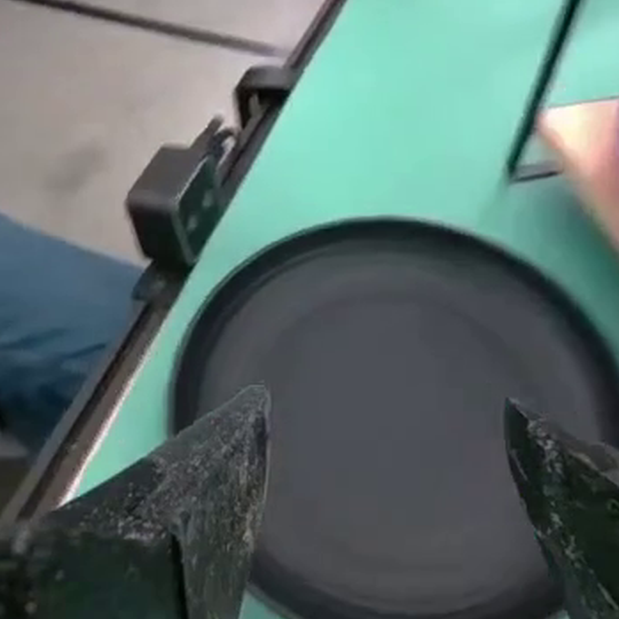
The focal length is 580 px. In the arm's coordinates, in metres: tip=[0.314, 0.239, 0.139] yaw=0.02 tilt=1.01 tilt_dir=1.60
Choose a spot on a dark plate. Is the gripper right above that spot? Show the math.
Dark plate: pixel (394, 325)
Where the gripper would land: (357, 568)
Gap right in the image ≈ 0.022 m
Gap up in the image ≈ 0.114 m
Image right, in the arm's axes = (cos(yaw), sin(yaw)) = (cos(0.02), sin(0.02)) = (1.000, 0.020)
Image up, in the arm's axes = (-sin(yaw), cos(yaw)) = (-0.020, 1.000)
Move = gap right * image right + gap up * image up = 0.022 * (1.000, 0.020) + 0.114 * (-0.020, 1.000) = (0.020, 0.114) m
Target = tip + move = (0.314, 0.239) + (0.020, 0.114) = (0.334, 0.353) m
Length of the move = sqrt(0.020^2 + 0.114^2) = 0.116 m
Lined up (within 0.02 m)? 0.116 >= 0.02, so no
